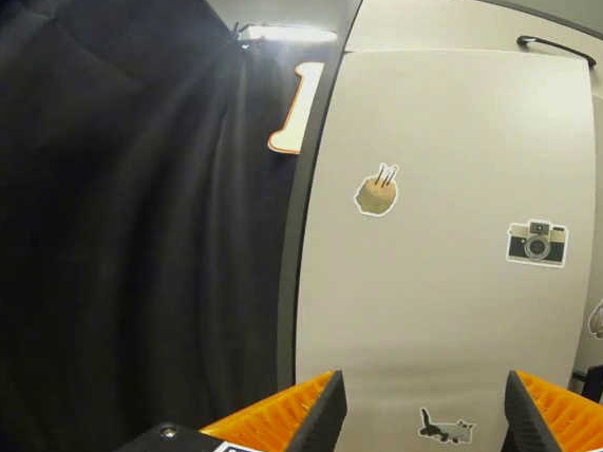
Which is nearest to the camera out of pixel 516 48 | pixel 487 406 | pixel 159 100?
pixel 487 406

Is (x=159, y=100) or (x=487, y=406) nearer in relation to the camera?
(x=487, y=406)

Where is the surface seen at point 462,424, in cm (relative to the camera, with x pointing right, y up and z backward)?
(13.1, -21.8, -24.4)

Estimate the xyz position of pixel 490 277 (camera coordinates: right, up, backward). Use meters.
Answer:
(0.157, -0.051, -0.249)

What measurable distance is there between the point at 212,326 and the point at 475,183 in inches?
32.68

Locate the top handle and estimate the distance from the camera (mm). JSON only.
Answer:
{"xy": [557, 45], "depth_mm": 282}

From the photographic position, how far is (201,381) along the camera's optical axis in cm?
85.9

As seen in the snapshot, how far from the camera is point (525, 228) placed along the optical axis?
9.39 inches

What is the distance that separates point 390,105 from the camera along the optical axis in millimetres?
313

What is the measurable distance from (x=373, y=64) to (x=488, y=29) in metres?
0.180

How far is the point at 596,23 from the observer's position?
3.801 feet

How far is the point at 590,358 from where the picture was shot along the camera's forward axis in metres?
0.272

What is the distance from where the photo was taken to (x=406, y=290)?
28.1cm

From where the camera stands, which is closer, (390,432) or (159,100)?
(390,432)

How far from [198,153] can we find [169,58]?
32.4cm

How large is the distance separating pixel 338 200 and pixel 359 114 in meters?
0.103

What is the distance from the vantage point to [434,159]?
28.4 centimetres

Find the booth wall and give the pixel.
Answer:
[125, 242]

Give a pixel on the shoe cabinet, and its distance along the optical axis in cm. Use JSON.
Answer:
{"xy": [439, 285], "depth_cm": 26.8}

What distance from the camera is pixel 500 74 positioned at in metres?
0.265

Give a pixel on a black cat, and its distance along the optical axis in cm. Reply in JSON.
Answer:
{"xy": [447, 431], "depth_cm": 24.9}
